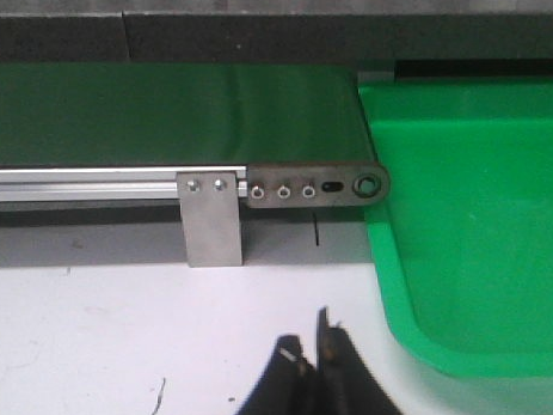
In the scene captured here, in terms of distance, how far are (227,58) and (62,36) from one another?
13.1 cm

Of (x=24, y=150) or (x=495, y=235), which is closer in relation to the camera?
(x=24, y=150)

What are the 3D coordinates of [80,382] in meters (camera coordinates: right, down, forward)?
(-0.097, 0.087, 0.299)

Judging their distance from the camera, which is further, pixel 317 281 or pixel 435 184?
pixel 435 184

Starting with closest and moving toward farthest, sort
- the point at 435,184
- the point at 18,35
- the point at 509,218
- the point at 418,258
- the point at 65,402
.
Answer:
the point at 65,402
the point at 418,258
the point at 509,218
the point at 435,184
the point at 18,35

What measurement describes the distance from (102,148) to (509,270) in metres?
0.26

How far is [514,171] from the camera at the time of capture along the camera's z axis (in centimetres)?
45.8

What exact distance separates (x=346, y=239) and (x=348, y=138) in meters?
0.07

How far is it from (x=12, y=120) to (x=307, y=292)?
0.21 metres

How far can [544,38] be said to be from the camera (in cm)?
48.9

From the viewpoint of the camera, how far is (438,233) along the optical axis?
391mm

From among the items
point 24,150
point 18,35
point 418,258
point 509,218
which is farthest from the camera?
point 18,35

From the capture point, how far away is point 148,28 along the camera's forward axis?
1.593 feet

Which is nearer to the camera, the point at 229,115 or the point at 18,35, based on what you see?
the point at 229,115

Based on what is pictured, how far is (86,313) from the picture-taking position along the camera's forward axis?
13.28 inches

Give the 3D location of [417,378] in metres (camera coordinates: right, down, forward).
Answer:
(0.071, 0.087, 0.295)

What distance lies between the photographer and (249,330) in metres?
0.32

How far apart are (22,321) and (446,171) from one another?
1.036 ft

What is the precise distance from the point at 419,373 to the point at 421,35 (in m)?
0.30

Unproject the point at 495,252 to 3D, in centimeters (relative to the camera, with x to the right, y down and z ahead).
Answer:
(14.0, 2.9, 37.2)

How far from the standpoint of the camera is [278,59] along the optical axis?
49.9 cm

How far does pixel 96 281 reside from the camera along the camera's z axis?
1.181 feet

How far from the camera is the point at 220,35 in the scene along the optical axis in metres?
0.49
